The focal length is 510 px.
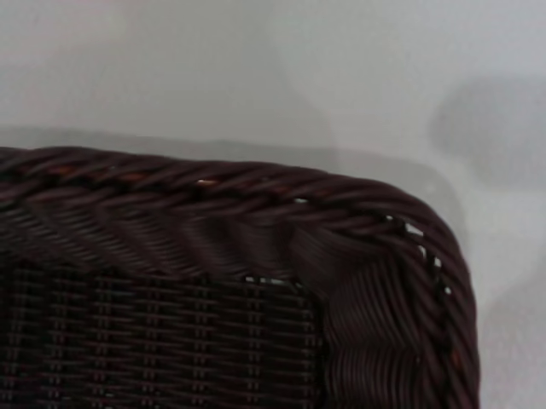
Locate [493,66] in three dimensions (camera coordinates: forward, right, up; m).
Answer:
(0.249, 0.102, 0.067)

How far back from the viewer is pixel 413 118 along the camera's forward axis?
0.810ft

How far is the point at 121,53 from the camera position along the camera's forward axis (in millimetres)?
240

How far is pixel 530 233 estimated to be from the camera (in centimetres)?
24.6

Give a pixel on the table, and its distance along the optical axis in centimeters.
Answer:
(358, 77), 24.6 centimeters

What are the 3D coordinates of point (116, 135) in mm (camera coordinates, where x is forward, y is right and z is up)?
(240, -75, 33)

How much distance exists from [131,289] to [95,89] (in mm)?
94

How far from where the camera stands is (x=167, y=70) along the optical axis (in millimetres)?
241

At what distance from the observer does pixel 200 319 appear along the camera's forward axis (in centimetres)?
24.2

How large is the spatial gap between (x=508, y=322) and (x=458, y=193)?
64mm

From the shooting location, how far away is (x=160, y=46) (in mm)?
242

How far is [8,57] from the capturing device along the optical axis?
0.24 metres

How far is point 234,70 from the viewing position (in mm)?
244

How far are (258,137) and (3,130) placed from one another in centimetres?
11.7

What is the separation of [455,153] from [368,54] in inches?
2.49
